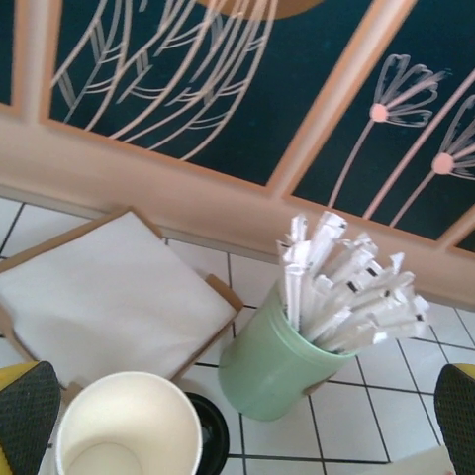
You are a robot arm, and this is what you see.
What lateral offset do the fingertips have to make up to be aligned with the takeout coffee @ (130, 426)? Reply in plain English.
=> The left/right displacement of the takeout coffee @ (130, 426) relative to the tool tip is 9 cm left.
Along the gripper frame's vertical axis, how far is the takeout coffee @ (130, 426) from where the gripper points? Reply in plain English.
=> The gripper's vertical error to the takeout coffee @ (130, 426), expressed in its own frame, is 19 cm down.
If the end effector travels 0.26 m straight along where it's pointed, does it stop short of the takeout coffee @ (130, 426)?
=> no
